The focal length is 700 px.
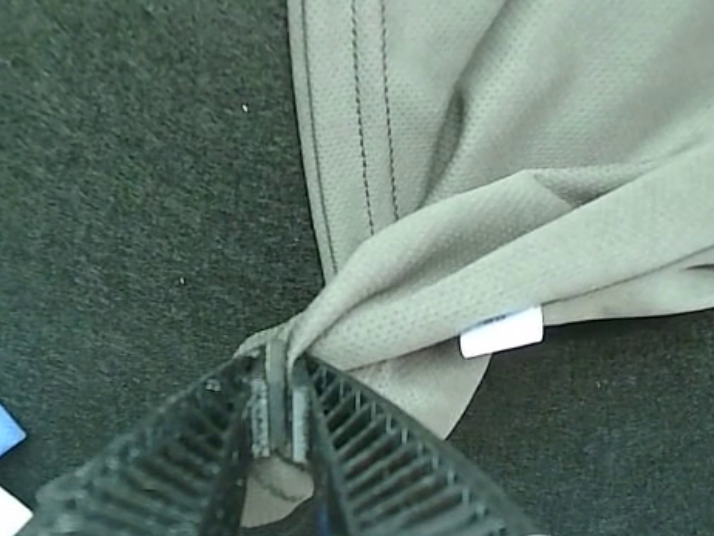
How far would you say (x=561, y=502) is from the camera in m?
0.196

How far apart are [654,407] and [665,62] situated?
0.089m

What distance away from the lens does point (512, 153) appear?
15.4cm

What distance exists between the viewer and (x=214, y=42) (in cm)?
15.7

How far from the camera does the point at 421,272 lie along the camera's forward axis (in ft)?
0.492

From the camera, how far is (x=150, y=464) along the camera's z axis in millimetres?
97

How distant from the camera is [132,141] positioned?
0.165m

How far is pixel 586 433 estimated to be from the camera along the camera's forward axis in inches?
7.46

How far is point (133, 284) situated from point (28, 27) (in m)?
0.064

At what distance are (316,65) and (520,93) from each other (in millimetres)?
44

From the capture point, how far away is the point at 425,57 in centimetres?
15.0

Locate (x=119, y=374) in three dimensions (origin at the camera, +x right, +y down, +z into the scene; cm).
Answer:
(-6.2, 2.8, 18.5)

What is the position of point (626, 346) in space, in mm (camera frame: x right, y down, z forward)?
(69, 20, 181)

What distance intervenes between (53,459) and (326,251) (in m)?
0.100

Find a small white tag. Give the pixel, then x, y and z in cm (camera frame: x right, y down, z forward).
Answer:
(503, 335), at (3.1, 1.4, 15.1)

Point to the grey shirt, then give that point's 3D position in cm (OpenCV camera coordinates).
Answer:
[564,122], at (4.5, -3.2, 15.3)
